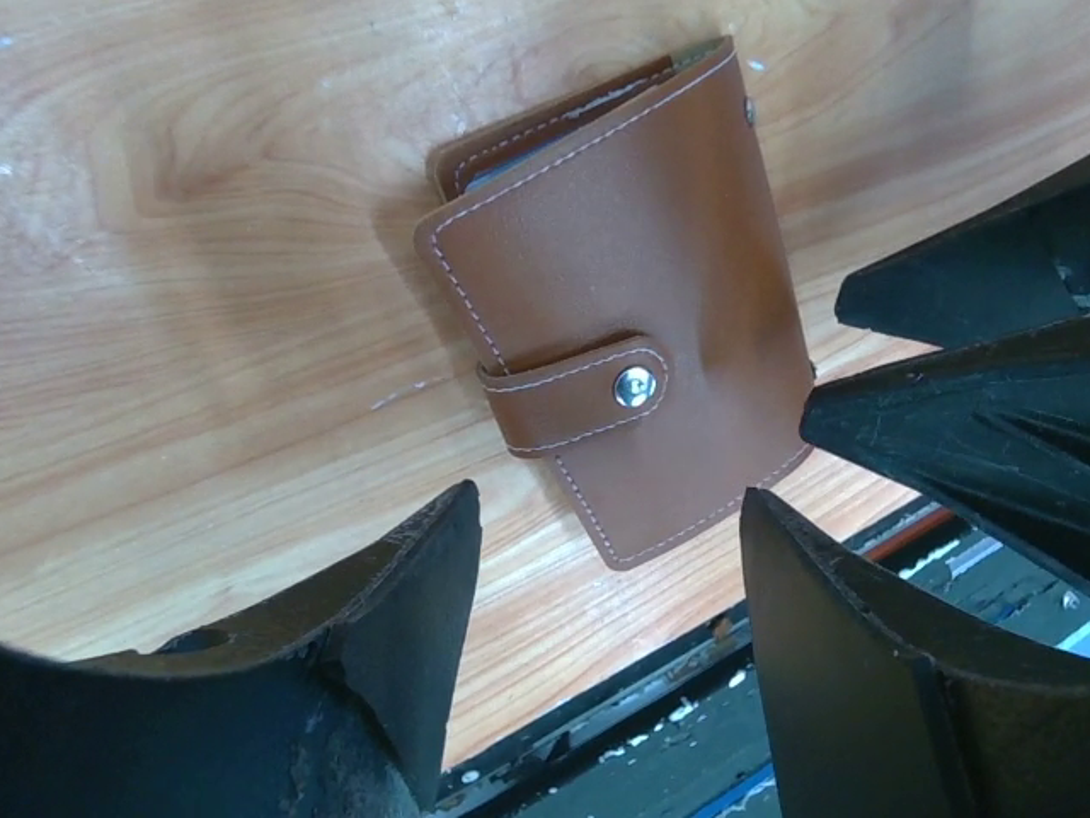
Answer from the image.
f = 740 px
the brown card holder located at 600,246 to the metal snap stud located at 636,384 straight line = 3.1 cm
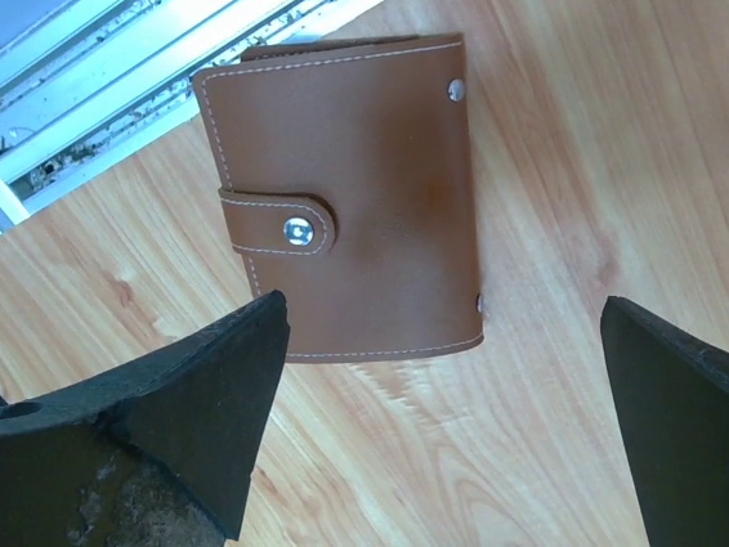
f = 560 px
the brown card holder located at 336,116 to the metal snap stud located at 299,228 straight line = 3.8 cm
